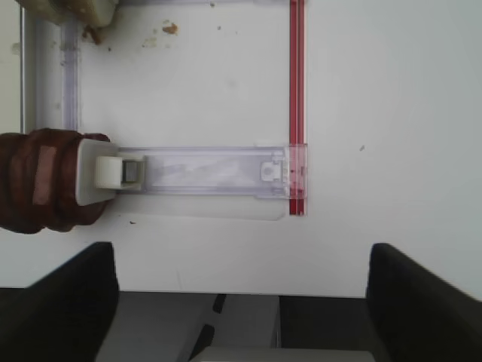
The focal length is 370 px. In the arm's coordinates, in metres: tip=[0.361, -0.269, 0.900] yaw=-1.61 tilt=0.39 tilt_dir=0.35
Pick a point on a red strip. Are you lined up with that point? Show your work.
Red strip: at (297, 122)
Where the gripper would land: (271, 213)
Offset right in the picture ≈ 0.017 m
Offset up in the picture ≈ 0.063 m
Picture right, in the arm's axes = (cos(yaw), sin(yaw)) = (cos(-1.61), sin(-1.61)) = (-0.039, -0.999)
Picture up, in the arm's axes = (-sin(yaw), cos(yaw)) = (0.999, -0.039)
Move = offset right × picture right + offset up × picture up = 0.017 × (-0.039, -0.999) + 0.063 × (0.999, -0.039) = (0.062, -0.019) m
Goal = tip + move = (0.361, -0.269) + (0.062, -0.019) = (0.423, -0.288) m
Distance to move = √(0.062² + (-0.019)²) = 0.065 m
Lined up (within 0.02 m)? 0.065 ≥ 0.02, so no
